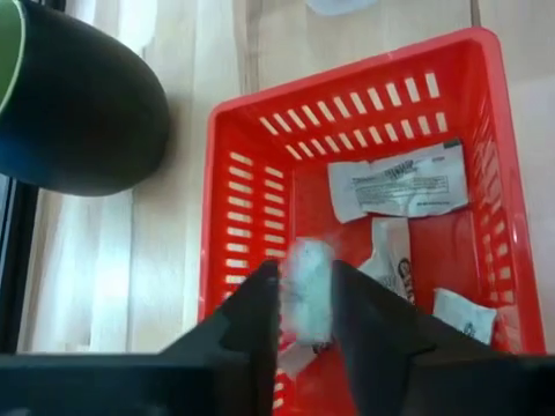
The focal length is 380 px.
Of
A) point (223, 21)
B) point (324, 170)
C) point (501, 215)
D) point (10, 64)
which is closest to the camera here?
point (501, 215)

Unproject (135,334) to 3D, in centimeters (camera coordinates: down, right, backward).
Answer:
(8.3, -9.2, -24.1)

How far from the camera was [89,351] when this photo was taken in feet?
0.851

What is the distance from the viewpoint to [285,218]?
194mm

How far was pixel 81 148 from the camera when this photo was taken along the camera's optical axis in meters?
0.198

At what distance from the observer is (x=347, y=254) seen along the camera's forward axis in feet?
0.589

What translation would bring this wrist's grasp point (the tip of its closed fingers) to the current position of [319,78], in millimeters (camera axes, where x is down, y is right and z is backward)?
(-70, 8, -34)

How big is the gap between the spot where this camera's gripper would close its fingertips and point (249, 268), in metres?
0.064

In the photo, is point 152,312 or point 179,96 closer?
point 152,312

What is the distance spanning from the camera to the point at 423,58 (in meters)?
0.127

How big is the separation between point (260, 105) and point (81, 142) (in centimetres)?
10.5

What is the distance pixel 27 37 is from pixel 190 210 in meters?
0.122

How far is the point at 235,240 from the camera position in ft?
0.540

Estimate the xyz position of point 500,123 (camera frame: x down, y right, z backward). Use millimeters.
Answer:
(-25, 65, -109)

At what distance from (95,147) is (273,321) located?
0.174m

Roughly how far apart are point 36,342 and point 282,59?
286mm

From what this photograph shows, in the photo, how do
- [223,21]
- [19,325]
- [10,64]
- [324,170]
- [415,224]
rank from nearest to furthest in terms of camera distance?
[415,224] → [324,170] → [10,64] → [223,21] → [19,325]

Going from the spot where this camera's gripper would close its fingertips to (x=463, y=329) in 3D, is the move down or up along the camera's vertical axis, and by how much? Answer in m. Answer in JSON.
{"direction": "down", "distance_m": 0.026}

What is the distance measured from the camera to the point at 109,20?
332mm

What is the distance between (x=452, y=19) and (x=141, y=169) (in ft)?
0.630

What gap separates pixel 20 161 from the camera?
0.624 feet

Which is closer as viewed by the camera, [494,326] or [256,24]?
[494,326]

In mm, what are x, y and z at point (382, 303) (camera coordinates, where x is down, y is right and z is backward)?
(20, 21, -77)

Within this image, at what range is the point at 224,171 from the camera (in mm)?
166

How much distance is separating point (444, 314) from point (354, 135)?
0.084m

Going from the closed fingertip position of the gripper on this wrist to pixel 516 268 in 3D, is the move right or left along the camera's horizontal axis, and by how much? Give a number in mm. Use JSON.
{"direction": "right", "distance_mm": 56}
